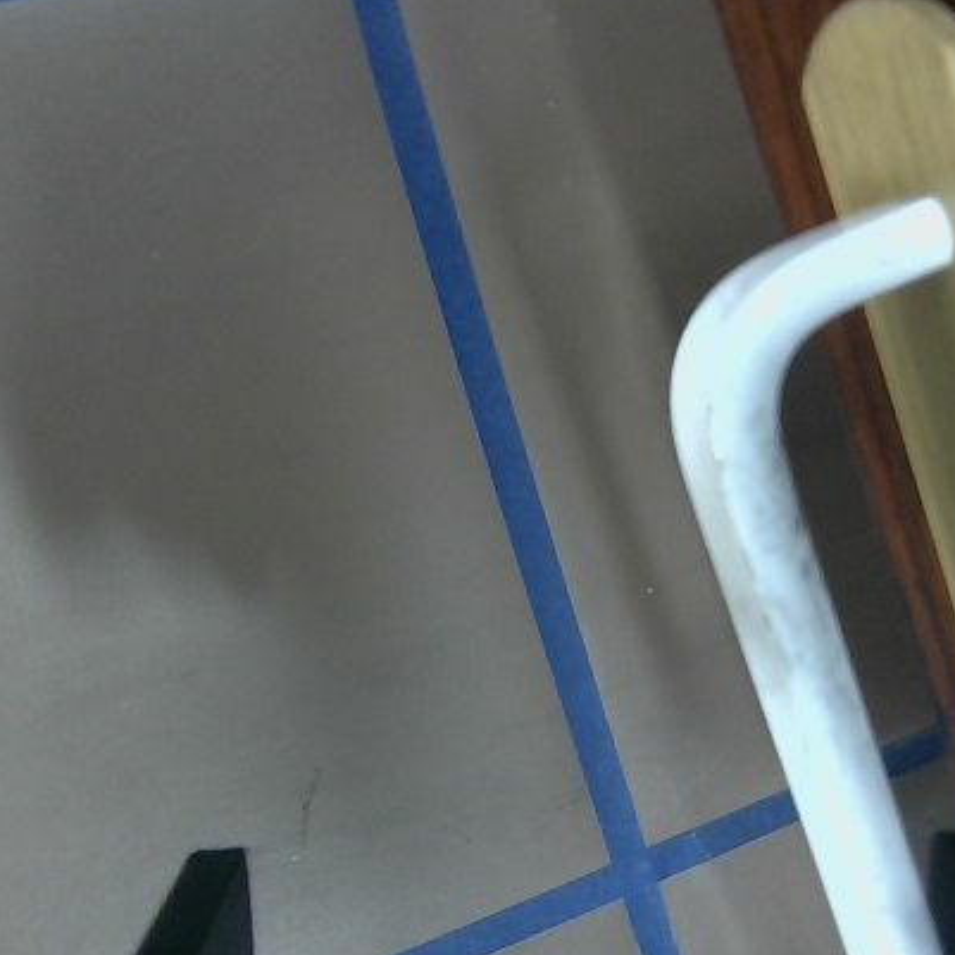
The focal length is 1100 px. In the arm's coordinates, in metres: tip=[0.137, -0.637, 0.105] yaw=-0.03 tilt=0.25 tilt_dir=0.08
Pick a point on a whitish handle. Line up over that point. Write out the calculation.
Whitish handle: pixel (770, 589)
Going straight down, the gripper lands at: (435, 676)
Gap right in the picture ~ 0.007 m
Gap up in the picture ~ 0.048 m
Picture right, in the arm's axes = (cos(yaw), sin(yaw)) = (cos(-0.03), sin(-0.03)) = (1.000, -0.030)
Picture up, in the arm's axes = (-sin(yaw), cos(yaw)) = (0.030, 1.000)
Move = gap right * picture right + gap up * picture up = 0.007 * (1.000, -0.030) + 0.048 * (0.030, 1.000) = (0.008, 0.048) m
New position = tip + move = (0.137, -0.637) + (0.008, 0.048) = (0.145, -0.589) m
Length of the move = sqrt(0.008**2 + 0.048**2) = 0.049 m
Already lined up (within 0.02 m)? 0.049 >= 0.02, so no
